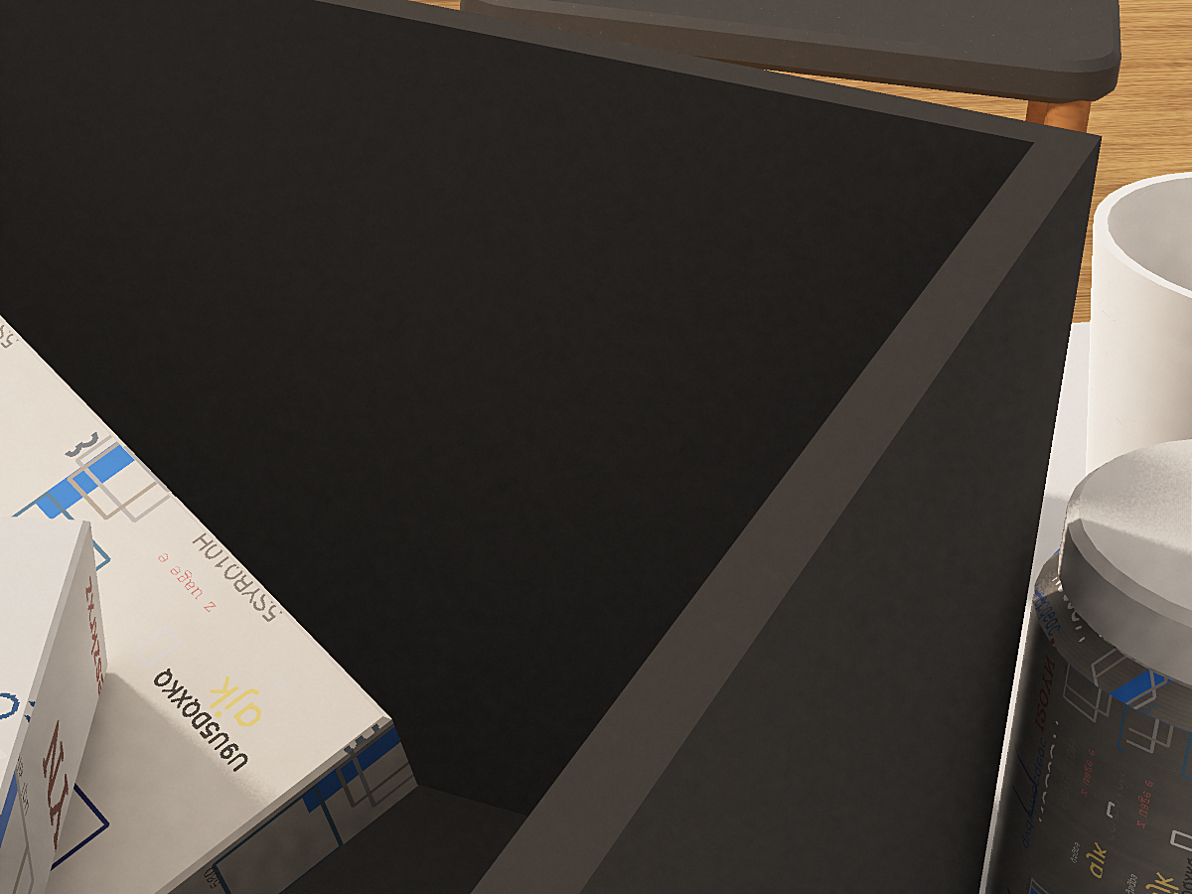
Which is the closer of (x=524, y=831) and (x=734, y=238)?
(x=524, y=831)

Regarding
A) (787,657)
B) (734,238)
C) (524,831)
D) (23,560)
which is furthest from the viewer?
(734,238)

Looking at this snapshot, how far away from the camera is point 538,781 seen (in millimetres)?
572

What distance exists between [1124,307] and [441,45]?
172mm

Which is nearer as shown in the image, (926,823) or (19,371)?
(19,371)

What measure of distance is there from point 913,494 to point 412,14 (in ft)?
0.550

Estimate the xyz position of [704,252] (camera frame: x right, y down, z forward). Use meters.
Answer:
(0.020, -0.036, 0.508)

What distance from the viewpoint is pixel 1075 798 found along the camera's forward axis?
509mm

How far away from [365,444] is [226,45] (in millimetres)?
84

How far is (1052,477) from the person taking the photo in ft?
2.419

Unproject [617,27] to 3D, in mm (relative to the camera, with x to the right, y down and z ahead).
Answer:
(14, -274, 1812)

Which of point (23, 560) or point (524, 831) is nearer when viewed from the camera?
point (524, 831)

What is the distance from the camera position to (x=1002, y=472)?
46.3 cm

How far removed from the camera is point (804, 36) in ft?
5.900

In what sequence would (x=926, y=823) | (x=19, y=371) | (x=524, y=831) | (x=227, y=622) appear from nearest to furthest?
(x=524, y=831) → (x=227, y=622) → (x=19, y=371) → (x=926, y=823)

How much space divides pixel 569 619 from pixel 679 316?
0.238 feet

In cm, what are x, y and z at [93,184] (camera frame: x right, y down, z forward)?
(-10.0, -5.2, 55.2)

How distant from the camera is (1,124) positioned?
0.555 m

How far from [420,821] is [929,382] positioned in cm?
22.0

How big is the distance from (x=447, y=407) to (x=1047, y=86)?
51.28 inches

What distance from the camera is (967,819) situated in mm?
516

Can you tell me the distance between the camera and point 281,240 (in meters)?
0.541

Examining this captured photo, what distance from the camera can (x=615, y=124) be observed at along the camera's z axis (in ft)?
1.654
